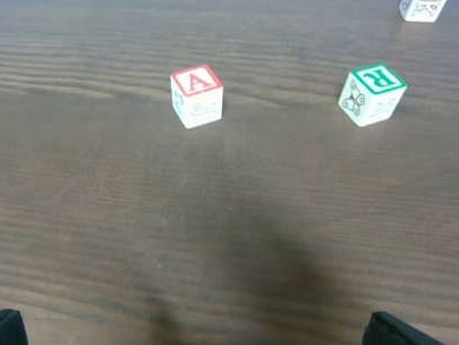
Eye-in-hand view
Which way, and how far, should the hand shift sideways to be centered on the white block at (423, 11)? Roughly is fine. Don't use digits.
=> Nine inches right
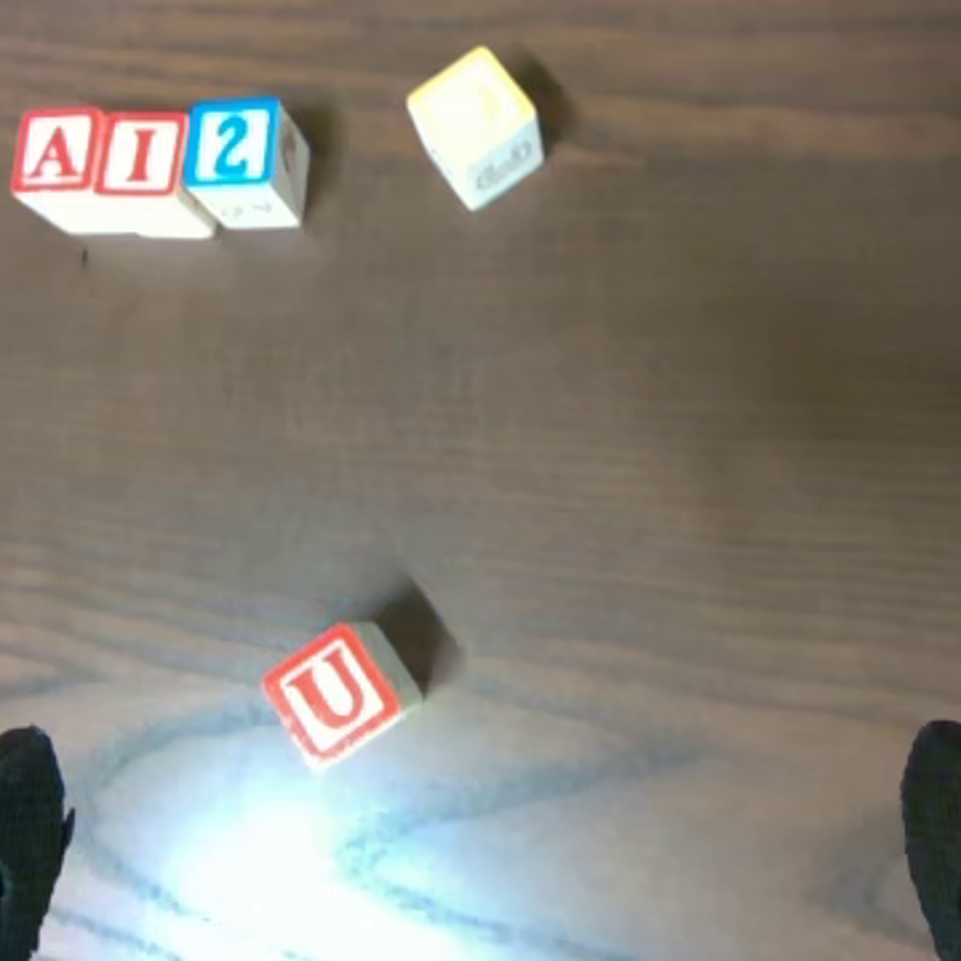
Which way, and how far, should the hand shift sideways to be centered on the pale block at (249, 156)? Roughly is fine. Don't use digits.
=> Three inches left
